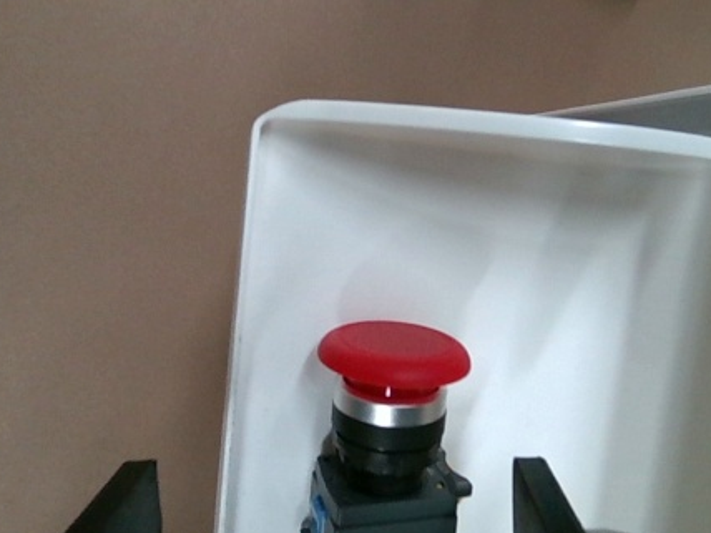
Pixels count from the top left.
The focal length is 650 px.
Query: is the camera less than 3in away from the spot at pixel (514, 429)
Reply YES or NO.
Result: NO
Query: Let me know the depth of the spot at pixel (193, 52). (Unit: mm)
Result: 297mm
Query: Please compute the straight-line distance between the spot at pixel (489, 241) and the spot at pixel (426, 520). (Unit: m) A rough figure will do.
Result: 0.08m
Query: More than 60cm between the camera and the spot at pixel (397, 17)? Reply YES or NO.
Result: NO
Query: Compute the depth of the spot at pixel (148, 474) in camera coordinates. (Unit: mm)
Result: 147mm
